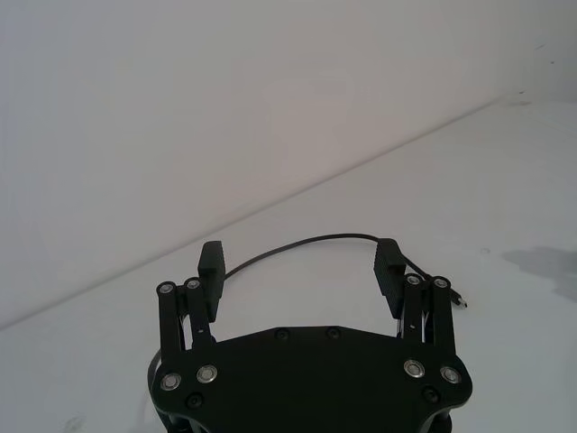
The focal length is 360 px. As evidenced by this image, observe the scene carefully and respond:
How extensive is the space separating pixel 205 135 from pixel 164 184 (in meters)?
0.078

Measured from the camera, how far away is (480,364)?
246mm

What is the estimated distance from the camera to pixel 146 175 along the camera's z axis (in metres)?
0.420

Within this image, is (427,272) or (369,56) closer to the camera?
(427,272)

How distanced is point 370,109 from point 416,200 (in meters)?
0.183

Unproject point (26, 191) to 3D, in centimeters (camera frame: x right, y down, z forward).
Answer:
(-26.8, -2.7, 36.0)

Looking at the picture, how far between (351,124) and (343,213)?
16.3 centimetres

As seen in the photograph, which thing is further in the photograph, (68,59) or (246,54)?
(246,54)

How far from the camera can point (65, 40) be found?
13.25 inches

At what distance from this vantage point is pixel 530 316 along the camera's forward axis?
10.59 inches

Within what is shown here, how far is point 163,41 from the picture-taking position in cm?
37.9

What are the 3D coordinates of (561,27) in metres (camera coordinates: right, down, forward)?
(0.494, -0.344, 0.636)

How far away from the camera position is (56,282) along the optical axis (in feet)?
1.333

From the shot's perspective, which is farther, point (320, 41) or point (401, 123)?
point (401, 123)

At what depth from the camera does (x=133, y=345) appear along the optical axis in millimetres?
350

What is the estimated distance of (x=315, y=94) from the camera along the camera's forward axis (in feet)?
1.614

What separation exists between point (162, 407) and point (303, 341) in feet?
0.140
